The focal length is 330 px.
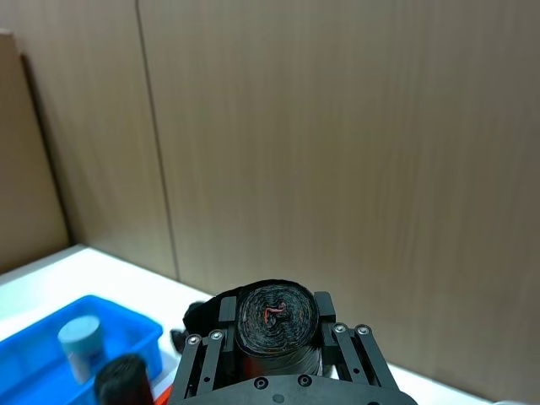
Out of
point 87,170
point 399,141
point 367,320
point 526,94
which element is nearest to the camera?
point 526,94

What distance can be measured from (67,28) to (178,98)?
0.305 metres

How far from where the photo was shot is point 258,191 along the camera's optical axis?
50.8 cm

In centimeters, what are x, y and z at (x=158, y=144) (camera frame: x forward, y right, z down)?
(60.0, -20.0, -10.5)

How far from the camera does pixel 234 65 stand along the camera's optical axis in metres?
0.464

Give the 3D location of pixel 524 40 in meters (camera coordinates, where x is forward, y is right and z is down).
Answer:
(0.291, 0.226, -0.143)

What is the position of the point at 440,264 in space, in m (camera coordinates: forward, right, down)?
(0.390, 0.203, 0.073)

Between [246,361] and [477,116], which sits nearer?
[246,361]

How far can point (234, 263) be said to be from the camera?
586mm

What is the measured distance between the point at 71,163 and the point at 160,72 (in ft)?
1.282

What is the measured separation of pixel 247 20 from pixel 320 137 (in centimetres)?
18.1

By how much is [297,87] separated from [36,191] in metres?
0.719

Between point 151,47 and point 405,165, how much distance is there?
436mm

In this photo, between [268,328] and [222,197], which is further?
[222,197]

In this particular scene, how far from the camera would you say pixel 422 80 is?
0.343 m

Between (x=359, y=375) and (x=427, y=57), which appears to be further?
(x=427, y=57)

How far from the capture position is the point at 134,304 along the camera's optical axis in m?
0.628

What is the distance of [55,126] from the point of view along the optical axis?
2.507ft

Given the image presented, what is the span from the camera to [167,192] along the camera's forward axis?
0.626m

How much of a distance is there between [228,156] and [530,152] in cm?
37.5

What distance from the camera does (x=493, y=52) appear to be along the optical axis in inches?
12.01

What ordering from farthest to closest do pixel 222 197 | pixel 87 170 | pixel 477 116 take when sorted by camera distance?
pixel 87 170
pixel 222 197
pixel 477 116

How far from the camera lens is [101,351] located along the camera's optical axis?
0.447m
